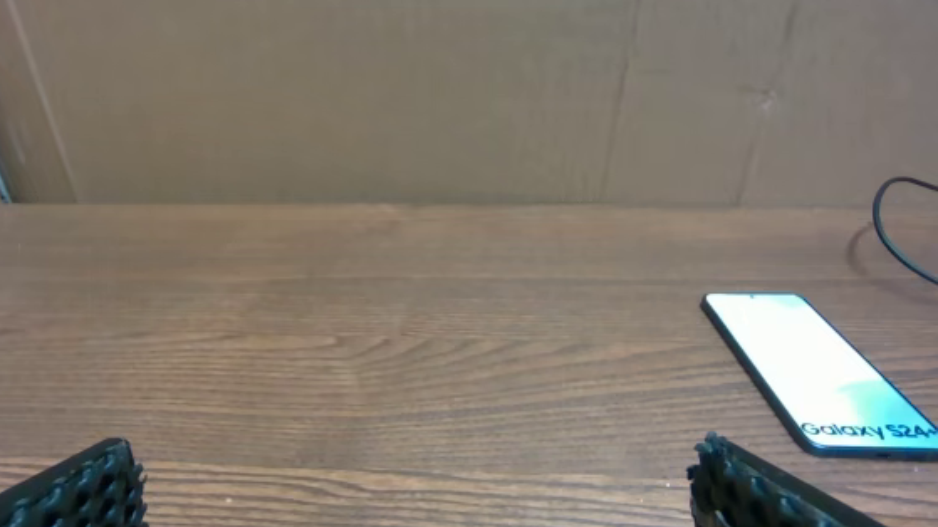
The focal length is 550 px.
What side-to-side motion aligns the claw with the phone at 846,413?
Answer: right by 255 millimeters
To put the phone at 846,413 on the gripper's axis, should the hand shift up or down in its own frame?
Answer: down
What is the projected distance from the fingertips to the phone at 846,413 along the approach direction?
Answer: 174 millimeters
